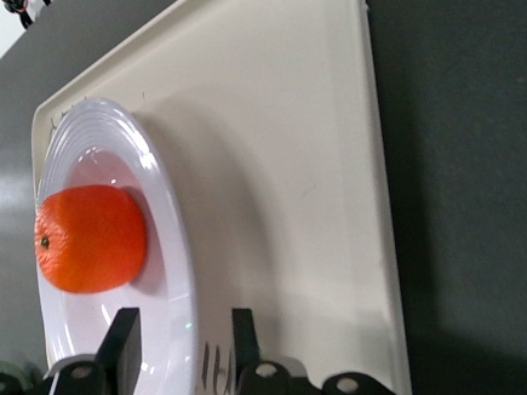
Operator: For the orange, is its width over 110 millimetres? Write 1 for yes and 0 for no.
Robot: 0
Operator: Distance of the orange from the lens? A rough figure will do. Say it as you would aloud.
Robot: two hundred seventy-two millimetres
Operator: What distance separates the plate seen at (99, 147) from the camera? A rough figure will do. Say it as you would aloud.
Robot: two hundred ninety-four millimetres
